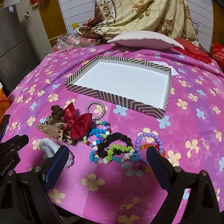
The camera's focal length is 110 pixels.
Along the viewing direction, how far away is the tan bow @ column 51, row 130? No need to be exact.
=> The camera is 8 inches from the tan bow @ column 51, row 130.
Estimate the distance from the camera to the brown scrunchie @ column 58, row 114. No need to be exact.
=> I'd say 10 inches.
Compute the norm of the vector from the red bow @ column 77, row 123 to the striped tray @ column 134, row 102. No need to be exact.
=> ~6 inches
